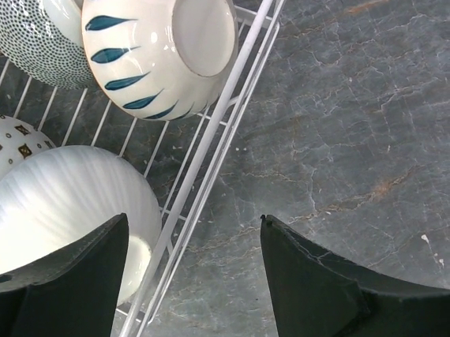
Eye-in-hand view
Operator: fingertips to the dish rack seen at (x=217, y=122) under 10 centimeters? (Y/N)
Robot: Y.
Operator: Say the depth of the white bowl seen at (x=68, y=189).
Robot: 17.2 centimeters.
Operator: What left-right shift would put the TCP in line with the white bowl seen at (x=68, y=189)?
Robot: 7.0 centimeters to the left.
